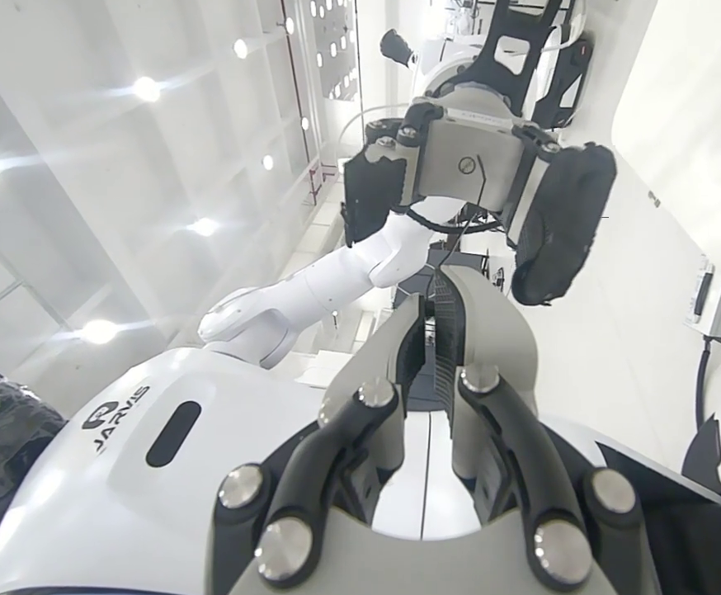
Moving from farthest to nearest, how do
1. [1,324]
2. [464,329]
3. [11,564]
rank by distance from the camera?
1. [1,324]
2. [11,564]
3. [464,329]

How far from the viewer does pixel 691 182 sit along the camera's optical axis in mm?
338

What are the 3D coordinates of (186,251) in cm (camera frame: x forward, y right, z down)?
(574.7, -236.5, -66.7)

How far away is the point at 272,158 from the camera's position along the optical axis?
22.934ft

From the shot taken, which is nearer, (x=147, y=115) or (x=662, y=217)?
(x=662, y=217)

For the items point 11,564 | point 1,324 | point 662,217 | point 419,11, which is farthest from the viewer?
point 419,11

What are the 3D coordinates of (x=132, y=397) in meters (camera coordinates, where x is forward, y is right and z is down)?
(0.448, -0.233, 0.105)

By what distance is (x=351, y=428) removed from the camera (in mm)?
80

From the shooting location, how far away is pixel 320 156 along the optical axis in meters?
7.985

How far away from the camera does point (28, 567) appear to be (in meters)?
0.378

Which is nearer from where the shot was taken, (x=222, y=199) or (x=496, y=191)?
(x=496, y=191)

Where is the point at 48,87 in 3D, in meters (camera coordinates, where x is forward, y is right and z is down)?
(4.248, -2.984, -2.081)

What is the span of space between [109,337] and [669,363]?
5.797m

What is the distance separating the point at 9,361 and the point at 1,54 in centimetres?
290.3

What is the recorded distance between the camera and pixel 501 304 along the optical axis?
0.101m

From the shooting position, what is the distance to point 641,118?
1.482 ft

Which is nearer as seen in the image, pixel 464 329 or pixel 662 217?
pixel 464 329

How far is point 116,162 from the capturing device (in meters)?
4.848

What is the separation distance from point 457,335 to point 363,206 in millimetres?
103

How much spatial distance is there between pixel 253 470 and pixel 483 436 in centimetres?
4.8

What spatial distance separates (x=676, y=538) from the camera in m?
0.495

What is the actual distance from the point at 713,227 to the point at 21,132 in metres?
5.522

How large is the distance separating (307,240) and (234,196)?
1689 millimetres
